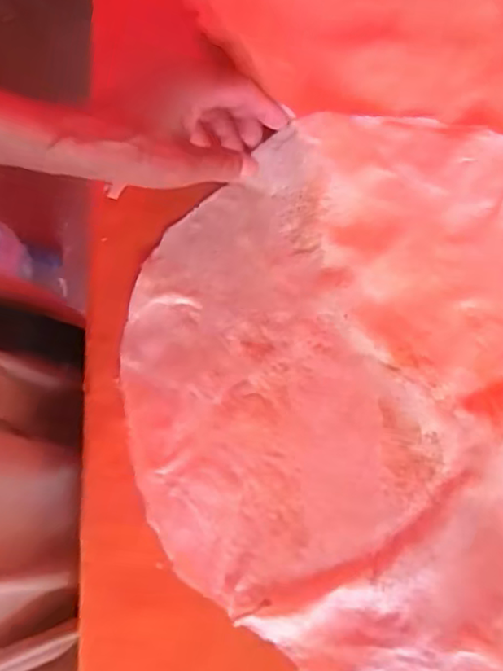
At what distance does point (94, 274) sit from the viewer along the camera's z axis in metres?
0.46

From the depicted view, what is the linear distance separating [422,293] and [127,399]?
0.21 metres

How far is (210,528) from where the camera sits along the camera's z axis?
0.40 meters

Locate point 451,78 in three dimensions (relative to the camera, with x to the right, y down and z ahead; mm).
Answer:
(152, -196, 426)

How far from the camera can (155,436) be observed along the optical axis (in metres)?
0.41

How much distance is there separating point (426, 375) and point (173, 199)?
227 millimetres

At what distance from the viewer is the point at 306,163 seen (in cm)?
41.7

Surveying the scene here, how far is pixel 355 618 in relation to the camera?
37.9cm

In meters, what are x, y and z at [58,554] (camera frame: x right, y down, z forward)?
(-0.124, 0.139, 0.454)

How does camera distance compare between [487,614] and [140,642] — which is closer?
[487,614]

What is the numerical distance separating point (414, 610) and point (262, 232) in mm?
256

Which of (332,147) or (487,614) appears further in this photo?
(332,147)

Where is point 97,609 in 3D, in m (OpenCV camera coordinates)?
(-0.088, 0.158, 0.410)

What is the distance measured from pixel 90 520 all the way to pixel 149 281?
0.510 ft

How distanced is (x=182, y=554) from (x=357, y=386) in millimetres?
145

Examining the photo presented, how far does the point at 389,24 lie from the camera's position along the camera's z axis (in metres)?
0.44

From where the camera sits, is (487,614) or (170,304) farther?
(170,304)

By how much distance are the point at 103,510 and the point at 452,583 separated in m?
0.22

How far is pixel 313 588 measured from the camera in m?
0.39

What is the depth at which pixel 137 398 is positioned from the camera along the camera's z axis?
0.42 meters

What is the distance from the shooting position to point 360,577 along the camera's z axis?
37.9 centimetres
